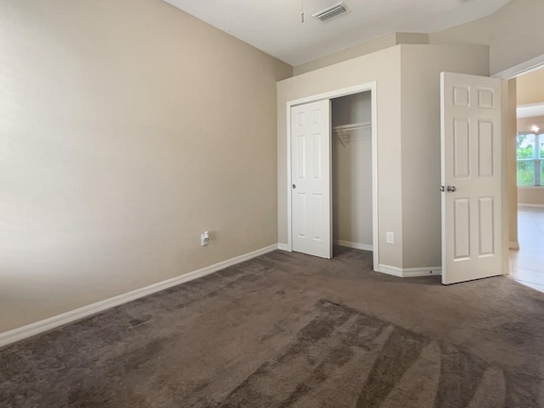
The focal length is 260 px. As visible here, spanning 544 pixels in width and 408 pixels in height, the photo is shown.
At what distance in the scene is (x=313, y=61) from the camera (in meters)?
3.90

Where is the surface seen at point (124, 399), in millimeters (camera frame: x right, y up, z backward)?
(-736, -983, -1369)

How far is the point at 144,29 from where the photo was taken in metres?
2.43

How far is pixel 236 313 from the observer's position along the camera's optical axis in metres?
2.18

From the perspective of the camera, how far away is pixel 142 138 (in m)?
2.48

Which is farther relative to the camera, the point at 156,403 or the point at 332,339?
the point at 332,339

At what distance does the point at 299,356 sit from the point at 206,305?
3.35 feet

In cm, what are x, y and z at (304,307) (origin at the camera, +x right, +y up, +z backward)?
(28, -88, -223)

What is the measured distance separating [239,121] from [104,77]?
60.2 inches

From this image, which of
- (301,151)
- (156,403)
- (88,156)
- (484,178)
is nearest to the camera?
(156,403)

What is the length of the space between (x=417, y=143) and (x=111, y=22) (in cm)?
315

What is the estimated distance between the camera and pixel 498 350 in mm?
1587

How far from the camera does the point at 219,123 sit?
3124 mm

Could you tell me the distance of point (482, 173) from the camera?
8.57ft

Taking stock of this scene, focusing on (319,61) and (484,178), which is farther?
(319,61)

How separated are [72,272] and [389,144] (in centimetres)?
324

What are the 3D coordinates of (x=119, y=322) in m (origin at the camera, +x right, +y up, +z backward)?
(-1.18, -0.92, -2.10)

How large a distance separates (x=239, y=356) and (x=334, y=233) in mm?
2933

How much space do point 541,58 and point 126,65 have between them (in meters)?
3.66

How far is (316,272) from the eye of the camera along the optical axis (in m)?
3.04

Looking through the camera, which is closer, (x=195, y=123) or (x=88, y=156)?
(x=88, y=156)

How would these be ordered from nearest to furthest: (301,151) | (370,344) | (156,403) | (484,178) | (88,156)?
(156,403) < (370,344) < (88,156) < (484,178) < (301,151)

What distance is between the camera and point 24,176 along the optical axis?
1.89m
